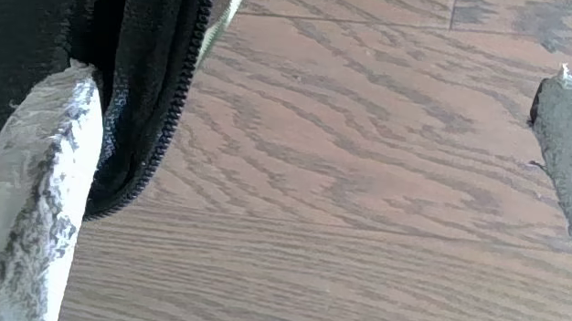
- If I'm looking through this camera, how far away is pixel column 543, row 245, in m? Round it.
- Approx. 0.33 meters.
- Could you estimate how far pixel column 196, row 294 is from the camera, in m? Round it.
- Approx. 0.40 meters.
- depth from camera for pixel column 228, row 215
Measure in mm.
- Approx. 352 millimeters.
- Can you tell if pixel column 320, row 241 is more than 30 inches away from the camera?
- Nope.
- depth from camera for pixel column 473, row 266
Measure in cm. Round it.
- Approx. 35 centimeters.
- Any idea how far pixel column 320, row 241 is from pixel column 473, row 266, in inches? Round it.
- Approx. 4 inches.
